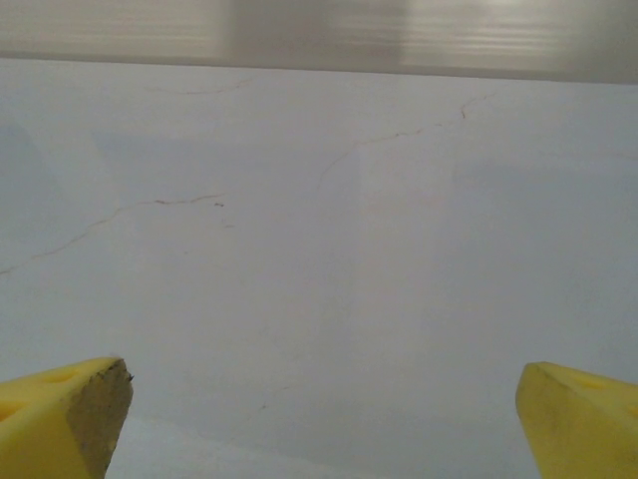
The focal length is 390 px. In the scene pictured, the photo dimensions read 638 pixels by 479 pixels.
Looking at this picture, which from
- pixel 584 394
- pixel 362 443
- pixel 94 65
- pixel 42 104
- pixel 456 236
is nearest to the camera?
pixel 584 394

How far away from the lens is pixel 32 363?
0.18 metres

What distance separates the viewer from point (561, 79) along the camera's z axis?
389mm

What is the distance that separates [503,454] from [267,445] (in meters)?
0.09

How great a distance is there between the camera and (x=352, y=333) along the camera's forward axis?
18.8cm

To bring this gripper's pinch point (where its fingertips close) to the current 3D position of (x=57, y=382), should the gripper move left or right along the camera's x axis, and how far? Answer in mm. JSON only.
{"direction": "left", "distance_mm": 53}

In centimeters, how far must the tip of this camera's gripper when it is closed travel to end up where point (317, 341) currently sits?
9.3

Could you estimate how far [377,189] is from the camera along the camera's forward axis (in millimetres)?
265

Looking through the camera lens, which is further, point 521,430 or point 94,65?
point 94,65

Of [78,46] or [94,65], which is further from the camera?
[78,46]

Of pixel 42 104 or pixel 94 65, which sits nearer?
pixel 42 104

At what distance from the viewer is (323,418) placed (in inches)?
6.32

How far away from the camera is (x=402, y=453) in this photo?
150 millimetres

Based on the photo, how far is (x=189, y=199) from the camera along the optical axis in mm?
267

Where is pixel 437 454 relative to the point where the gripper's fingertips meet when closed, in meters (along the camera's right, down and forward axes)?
(0.045, 0.049, 0.055)

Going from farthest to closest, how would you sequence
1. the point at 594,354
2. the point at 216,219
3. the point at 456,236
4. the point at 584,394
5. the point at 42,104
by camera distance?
the point at 42,104 > the point at 216,219 > the point at 456,236 > the point at 594,354 > the point at 584,394

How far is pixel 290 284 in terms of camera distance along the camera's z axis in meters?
0.21

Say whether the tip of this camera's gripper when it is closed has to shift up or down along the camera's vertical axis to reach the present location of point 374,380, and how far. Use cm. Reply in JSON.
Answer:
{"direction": "down", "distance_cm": 2.8}

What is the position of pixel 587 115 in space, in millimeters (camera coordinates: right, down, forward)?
(224, -103, 322)

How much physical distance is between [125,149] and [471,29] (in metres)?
0.35

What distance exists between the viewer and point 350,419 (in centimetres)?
16.0

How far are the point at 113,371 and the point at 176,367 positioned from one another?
3.81 inches

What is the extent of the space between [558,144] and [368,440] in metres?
0.26

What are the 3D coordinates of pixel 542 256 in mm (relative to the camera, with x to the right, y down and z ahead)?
(125, 10, 216)

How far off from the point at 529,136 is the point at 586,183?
0.204ft

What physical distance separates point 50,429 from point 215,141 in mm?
277

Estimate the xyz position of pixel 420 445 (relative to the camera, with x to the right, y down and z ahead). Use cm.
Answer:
(4.0, 8.0, 15.1)
